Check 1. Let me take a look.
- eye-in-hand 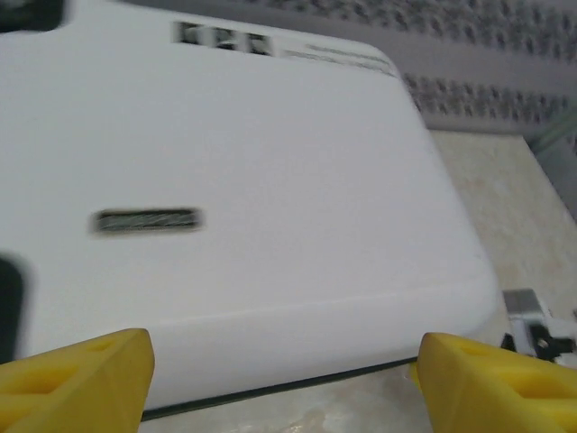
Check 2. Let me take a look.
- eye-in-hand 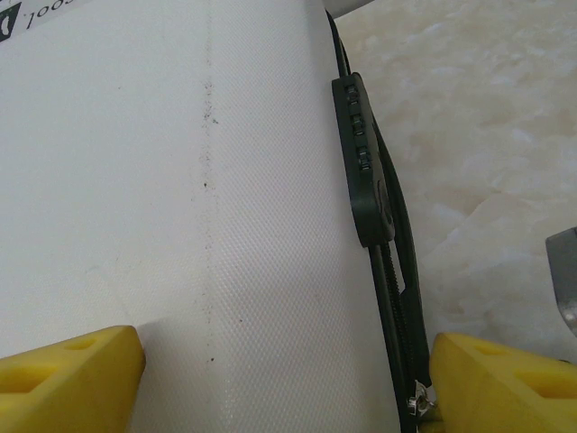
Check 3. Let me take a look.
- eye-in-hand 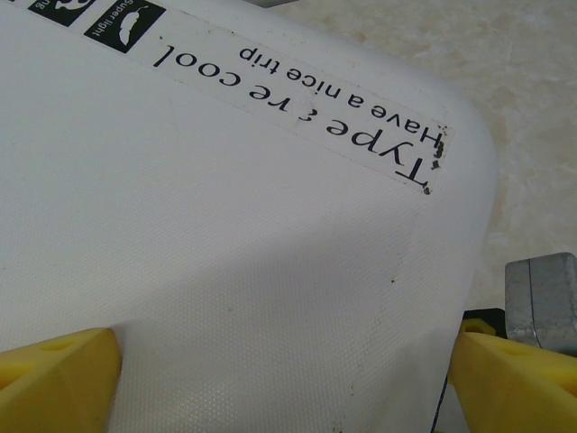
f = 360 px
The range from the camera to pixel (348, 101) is 125 millimetres.
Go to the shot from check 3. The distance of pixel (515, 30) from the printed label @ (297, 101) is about 467 millimetres.
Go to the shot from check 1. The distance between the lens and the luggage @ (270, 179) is 232 millimetres.
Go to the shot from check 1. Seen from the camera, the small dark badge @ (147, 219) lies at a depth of 195 millimetres.
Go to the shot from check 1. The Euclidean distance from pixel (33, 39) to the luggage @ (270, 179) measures 182 millimetres.
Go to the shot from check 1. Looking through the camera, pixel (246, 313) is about 186 millimetres away.
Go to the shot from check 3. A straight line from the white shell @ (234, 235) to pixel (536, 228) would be 354 millimetres long.
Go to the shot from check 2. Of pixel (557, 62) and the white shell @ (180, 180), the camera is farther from pixel (557, 62).
